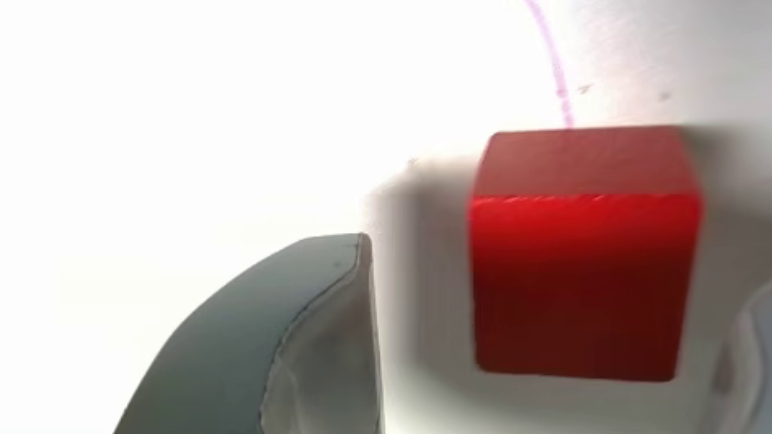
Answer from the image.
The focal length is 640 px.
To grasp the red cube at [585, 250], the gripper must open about 3.8 centimeters.
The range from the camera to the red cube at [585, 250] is 11.0 centimeters.
